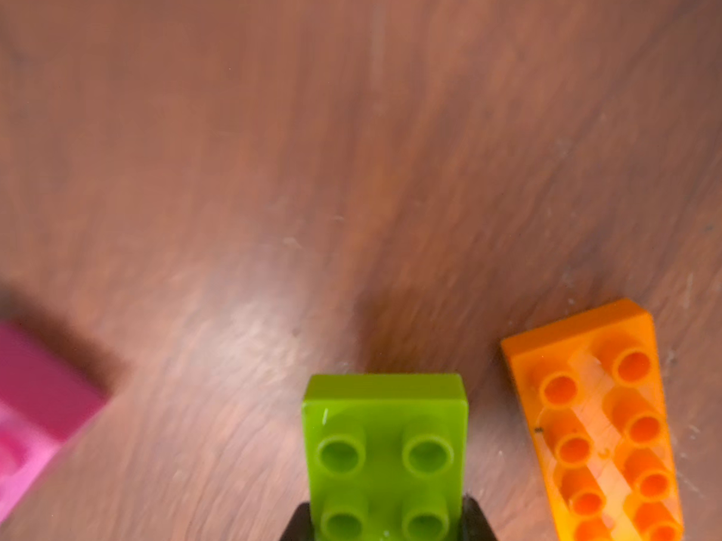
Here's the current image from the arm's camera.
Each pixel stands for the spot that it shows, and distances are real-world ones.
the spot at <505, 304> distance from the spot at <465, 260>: 1.5 centimetres
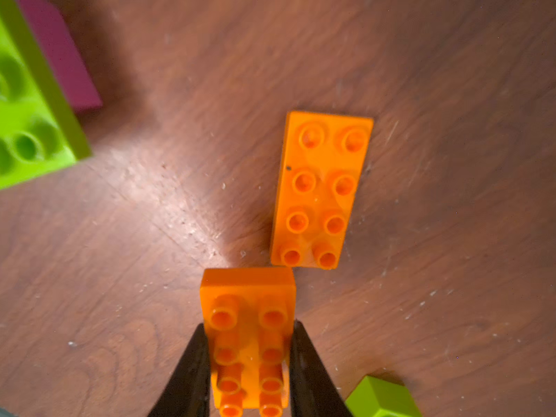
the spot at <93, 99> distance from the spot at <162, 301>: 9.5 centimetres
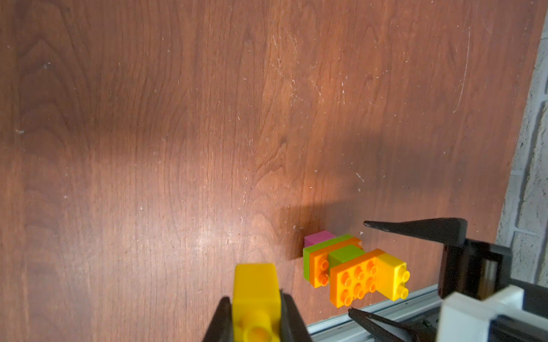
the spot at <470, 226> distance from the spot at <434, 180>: 17.1 centimetres
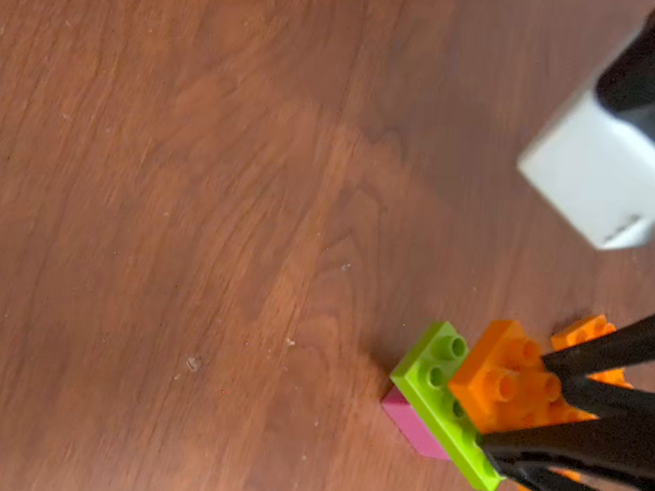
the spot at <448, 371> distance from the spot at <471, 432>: 2.4 centimetres
